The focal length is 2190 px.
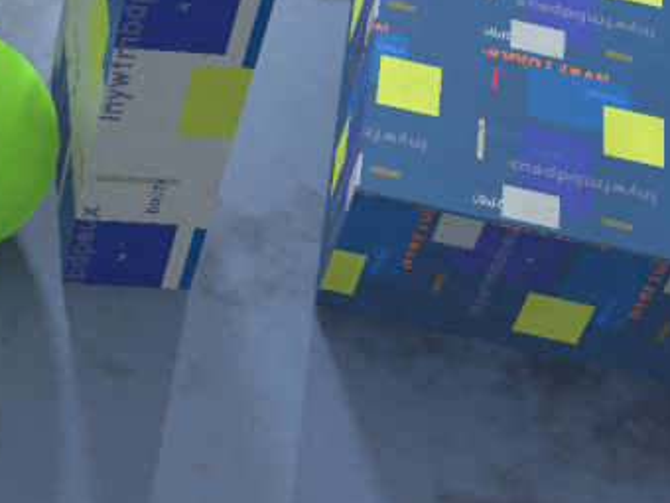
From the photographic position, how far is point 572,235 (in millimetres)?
623

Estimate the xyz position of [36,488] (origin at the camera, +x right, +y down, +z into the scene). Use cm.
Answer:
(-8.1, 6.4, 59.2)

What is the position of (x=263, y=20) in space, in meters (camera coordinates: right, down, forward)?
(-0.018, -0.059, 0.561)

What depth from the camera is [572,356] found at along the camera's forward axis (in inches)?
26.05

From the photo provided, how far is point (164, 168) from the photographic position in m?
0.60

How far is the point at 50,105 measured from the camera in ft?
2.03

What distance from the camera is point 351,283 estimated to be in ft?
2.12

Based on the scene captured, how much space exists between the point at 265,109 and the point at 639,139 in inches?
4.82

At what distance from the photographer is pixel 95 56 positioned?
0.59 m

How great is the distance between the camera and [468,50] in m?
0.66

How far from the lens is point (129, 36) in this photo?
55.9 centimetres

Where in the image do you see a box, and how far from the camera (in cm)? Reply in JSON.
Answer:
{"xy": [170, 8], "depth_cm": 55.3}
